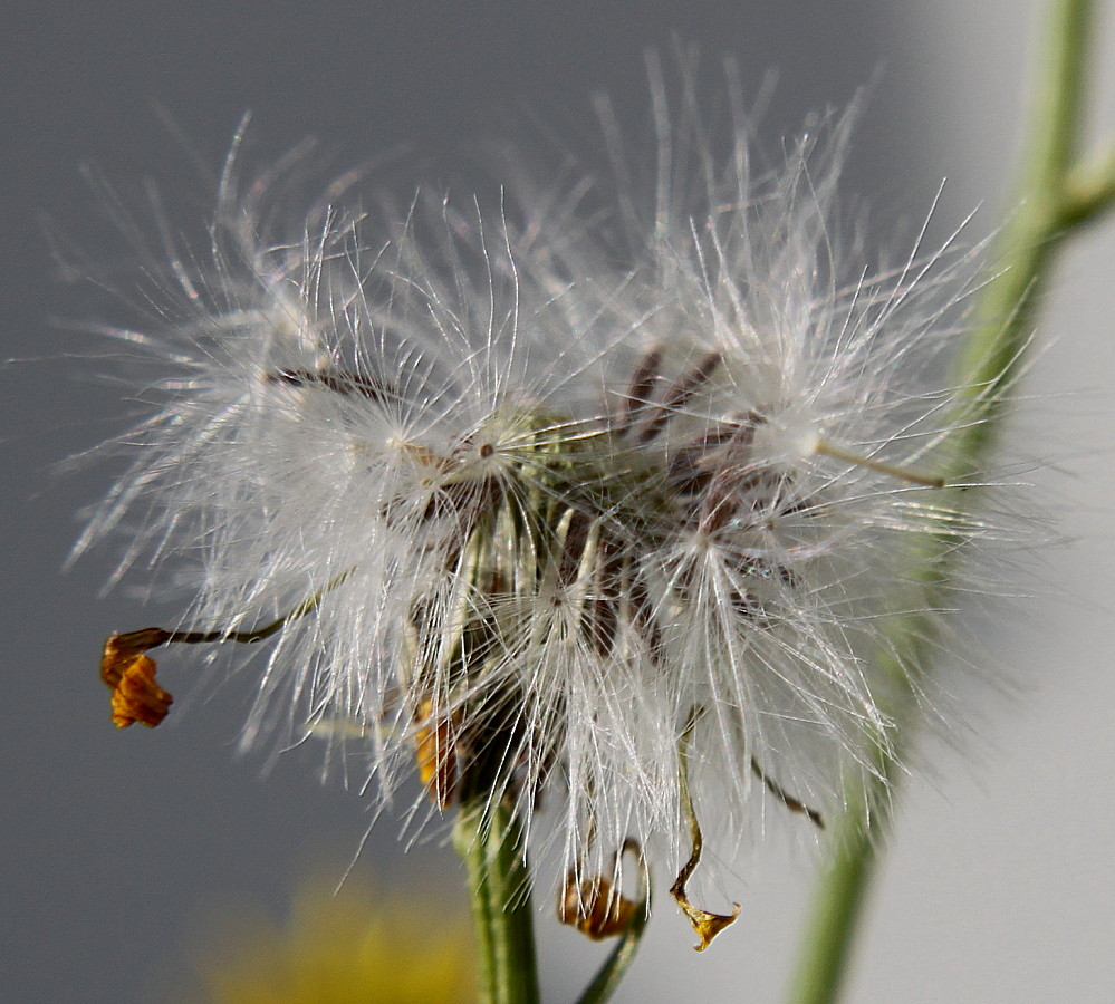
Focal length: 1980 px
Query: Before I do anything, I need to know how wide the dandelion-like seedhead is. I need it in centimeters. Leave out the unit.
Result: 1.8
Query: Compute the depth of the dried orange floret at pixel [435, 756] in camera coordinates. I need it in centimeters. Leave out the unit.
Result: 4.1
